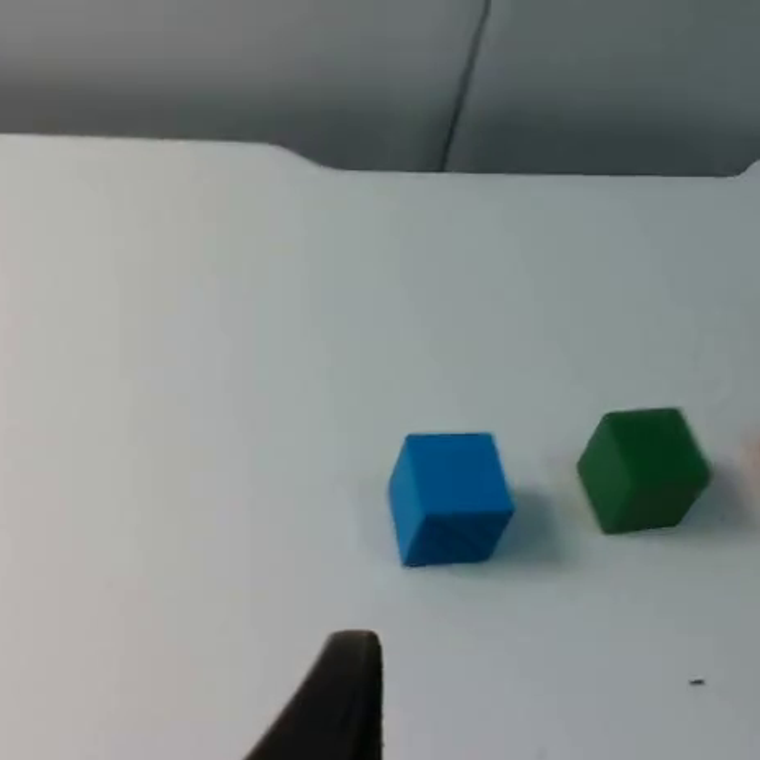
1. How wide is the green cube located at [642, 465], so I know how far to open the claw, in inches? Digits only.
2.6
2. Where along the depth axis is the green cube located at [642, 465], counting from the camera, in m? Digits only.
0.539
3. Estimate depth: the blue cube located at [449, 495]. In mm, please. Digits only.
496
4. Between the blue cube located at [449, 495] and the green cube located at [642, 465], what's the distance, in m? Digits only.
0.114
